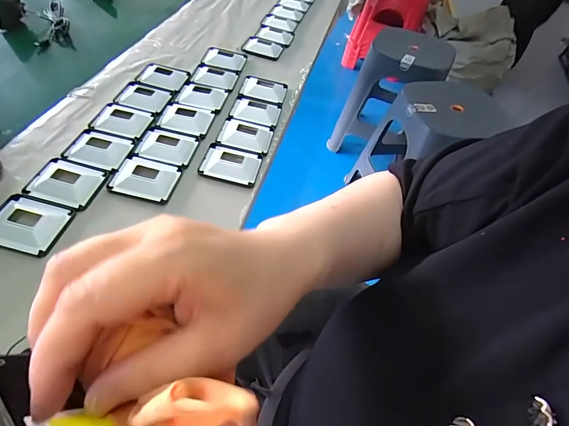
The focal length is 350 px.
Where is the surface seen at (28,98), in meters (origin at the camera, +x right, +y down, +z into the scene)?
(-0.547, -0.244, 0.698)

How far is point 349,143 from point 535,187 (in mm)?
1654

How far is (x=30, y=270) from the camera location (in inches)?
13.38

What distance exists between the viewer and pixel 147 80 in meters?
0.566

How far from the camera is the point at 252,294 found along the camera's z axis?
148mm

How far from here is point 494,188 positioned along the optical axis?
231 mm

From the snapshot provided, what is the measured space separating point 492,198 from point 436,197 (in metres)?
0.043

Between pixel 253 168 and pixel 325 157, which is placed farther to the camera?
pixel 325 157

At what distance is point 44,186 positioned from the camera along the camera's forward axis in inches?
15.46

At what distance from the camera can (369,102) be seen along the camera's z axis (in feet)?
6.364

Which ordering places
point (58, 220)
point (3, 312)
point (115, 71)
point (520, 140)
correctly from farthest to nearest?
point (115, 71) > point (58, 220) > point (3, 312) > point (520, 140)

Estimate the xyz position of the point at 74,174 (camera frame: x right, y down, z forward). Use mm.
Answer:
(-258, -47, 408)

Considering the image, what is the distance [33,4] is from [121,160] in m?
0.467

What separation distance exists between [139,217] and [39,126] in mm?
227

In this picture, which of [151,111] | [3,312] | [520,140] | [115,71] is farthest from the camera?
[115,71]

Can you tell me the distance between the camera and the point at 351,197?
28.1 centimetres

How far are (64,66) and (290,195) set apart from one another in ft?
4.028

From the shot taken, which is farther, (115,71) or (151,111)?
(115,71)

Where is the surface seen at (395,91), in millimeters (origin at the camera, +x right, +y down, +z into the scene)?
(578, -642, 1893)

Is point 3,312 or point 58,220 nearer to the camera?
point 3,312

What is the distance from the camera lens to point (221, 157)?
18.54 inches

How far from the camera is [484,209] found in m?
0.236

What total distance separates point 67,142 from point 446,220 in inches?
18.85
